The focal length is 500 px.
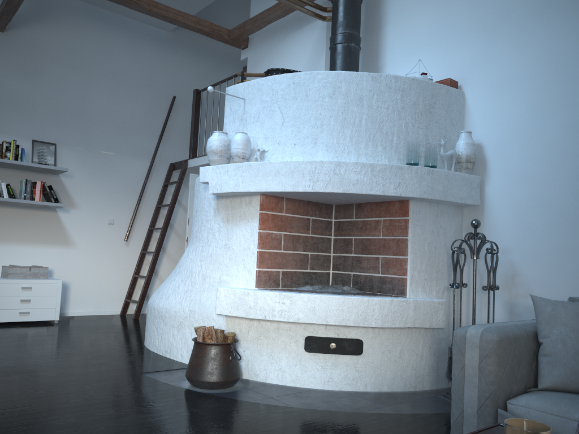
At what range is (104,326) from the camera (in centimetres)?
585

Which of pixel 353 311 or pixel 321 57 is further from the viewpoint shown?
pixel 321 57

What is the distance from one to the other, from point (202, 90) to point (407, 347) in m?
4.90

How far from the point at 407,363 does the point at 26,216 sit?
5.06 meters

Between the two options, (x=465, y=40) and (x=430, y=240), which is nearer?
(x=430, y=240)

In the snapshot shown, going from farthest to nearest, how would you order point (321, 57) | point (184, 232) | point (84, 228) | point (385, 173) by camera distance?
1. point (184, 232)
2. point (84, 228)
3. point (321, 57)
4. point (385, 173)

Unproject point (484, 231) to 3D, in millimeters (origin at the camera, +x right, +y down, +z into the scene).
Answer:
(1481, 114, 3802)

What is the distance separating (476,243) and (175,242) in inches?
201

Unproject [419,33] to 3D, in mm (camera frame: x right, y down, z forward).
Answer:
(1150, -1627, 4445)

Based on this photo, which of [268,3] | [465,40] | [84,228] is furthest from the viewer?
[84,228]

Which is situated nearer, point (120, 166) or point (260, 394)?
point (260, 394)

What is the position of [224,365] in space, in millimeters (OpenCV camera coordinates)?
(-438, 996, 3363)

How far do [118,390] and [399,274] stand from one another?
208cm

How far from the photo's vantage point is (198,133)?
283 inches

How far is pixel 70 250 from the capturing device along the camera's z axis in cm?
662

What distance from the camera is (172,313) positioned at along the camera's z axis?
430 centimetres

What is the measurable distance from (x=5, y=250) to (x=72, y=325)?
51.8 inches

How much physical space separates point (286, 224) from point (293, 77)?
1.13m

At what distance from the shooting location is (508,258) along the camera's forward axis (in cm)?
364

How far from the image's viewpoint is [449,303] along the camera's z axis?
380 cm

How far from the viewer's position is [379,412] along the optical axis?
3043 millimetres

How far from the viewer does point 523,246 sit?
3.57 metres

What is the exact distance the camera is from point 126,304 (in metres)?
6.98
